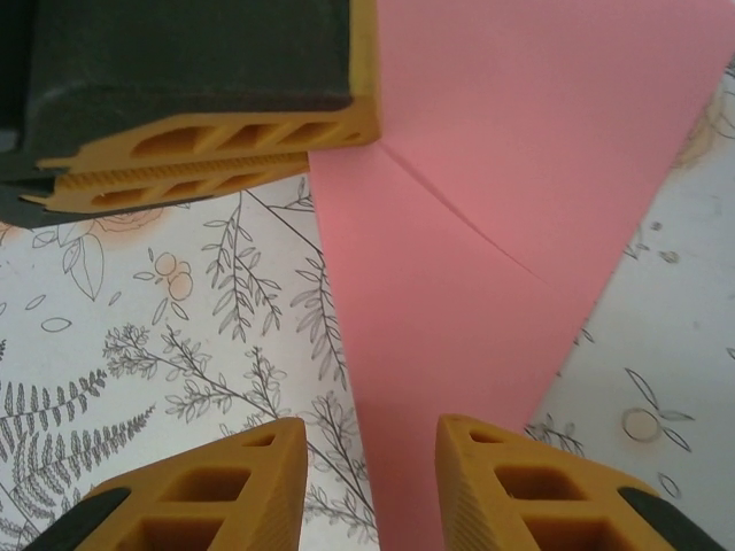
Aligning the fingers with the pink paper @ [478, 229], as seen in the wrist camera, takes a vertical move of 2.6 centimeters up.
The side offset from the fingertips to the pink paper works out to 3.1 centimeters to the right.
To be level with the pink paper, the gripper must still advance 5.3 centimeters.
